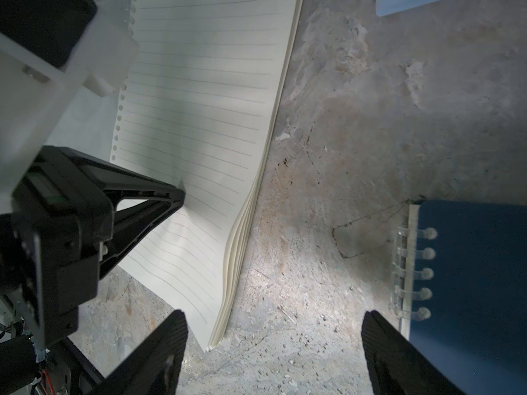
Q1. is the cream notebook at <200, 94> left or right of the navy notebook cover at <501, 336> in this picture?
A1. Left.

Q2. If the robot picked up the navy notebook cover at <501, 336> and set it down at the cream notebook at <200, 94>, would the object move farther from the camera or closer to the camera?
A2. Farther.

